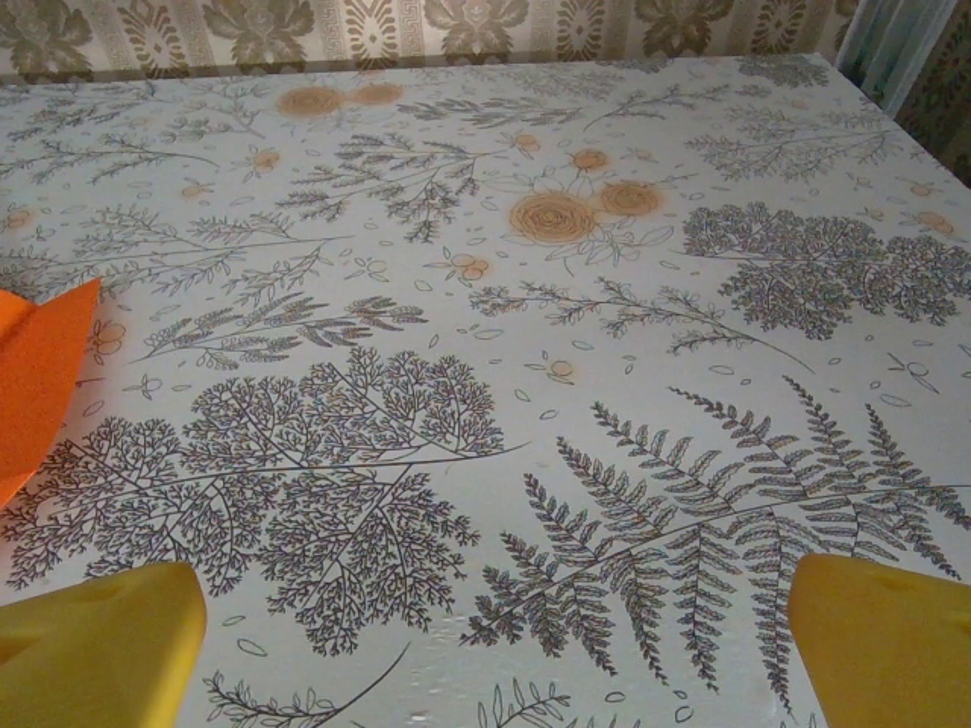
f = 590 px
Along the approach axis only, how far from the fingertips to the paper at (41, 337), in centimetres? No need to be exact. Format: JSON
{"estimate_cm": 14}
